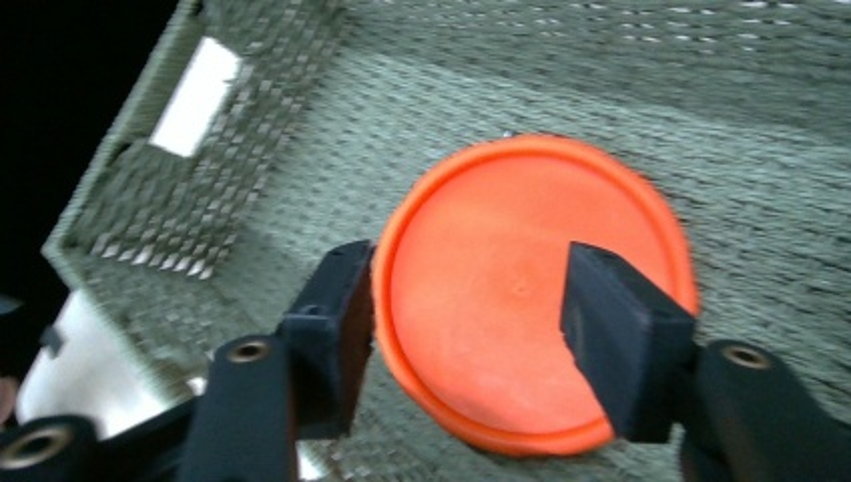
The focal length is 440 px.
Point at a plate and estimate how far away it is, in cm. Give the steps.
Position in the image: (520, 292)
Edge pixels: (439, 422), (612, 162)
Size in pixels = sqrt((612 - 439)**2 + (422 - 162)**2) = 312 px
Real size ~ 14.8 cm
Depth = focal length * real size / size in pixels = 440 * 14.8 / 312 = 20.9 cm
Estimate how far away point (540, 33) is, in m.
0.26
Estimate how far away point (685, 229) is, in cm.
20.1
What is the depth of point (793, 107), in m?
0.19
